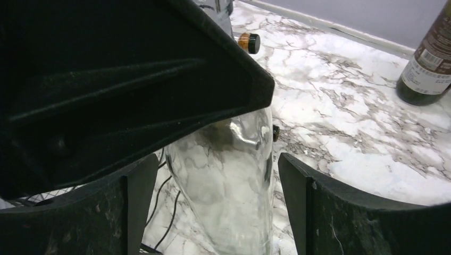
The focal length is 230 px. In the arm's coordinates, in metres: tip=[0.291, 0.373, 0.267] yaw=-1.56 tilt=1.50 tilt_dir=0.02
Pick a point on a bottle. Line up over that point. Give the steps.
Bottle: at (423, 82)
Where the gripper would land: (251, 235)
Offset right in the picture: about 0.299 m
Offset up in the picture: about 0.202 m
Picture right, in the arm's axes = (cos(yaw), sin(yaw)) = (cos(-1.56), sin(-1.56)) = (0.011, -1.000)
Picture up, in the arm's axes = (-sin(yaw), cos(yaw)) = (1.000, 0.011)
Move = offset right * picture right + offset up * picture up = 0.299 * (0.011, -1.000) + 0.202 * (1.000, 0.011) = (0.205, -0.297) m
Target = tip + move = (0.291, 0.373) + (0.205, -0.297) = (0.496, 0.076) m
Distance to move = sqrt(0.205^2 + (-0.297)^2) = 0.361 m
Lined up before the move (within 0.02 m)? 0.361 >= 0.02, so no
